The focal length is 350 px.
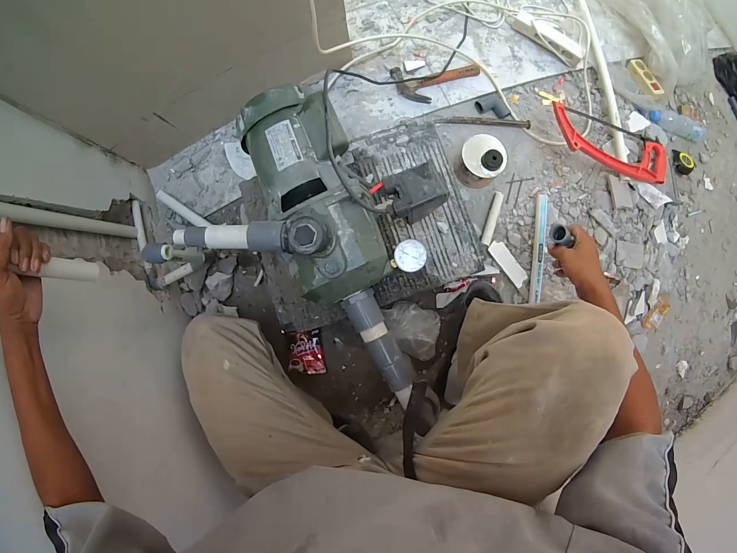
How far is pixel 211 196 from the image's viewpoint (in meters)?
0.764

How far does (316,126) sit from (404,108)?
1.075 feet

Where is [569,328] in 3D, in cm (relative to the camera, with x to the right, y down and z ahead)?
(17.3, 4.8, 26.4)

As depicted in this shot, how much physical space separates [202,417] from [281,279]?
12.23 inches

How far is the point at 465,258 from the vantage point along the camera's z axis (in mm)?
643

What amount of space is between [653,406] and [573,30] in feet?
3.211

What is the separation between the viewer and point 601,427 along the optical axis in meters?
0.250

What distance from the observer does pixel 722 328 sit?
657mm

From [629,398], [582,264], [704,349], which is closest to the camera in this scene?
[629,398]

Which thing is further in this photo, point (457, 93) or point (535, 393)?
point (457, 93)

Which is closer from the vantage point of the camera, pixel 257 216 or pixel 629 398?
pixel 629 398

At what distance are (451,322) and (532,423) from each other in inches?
18.19

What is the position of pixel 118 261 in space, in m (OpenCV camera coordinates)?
(-0.548, -0.022, 0.612)

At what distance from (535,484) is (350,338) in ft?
1.769

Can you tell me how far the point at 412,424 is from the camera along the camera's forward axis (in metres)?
0.480

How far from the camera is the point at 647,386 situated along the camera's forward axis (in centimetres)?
31.6

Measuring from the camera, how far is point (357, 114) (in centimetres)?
73.5

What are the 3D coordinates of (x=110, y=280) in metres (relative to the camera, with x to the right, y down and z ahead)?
(-0.511, 0.017, 0.541)

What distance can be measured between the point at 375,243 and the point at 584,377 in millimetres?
336

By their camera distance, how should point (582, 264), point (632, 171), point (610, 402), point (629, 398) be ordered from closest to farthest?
point (610, 402) < point (629, 398) < point (582, 264) < point (632, 171)

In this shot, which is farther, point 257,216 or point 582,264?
point 257,216

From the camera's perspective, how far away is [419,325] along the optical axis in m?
0.728

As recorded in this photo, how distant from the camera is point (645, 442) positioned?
0.249m
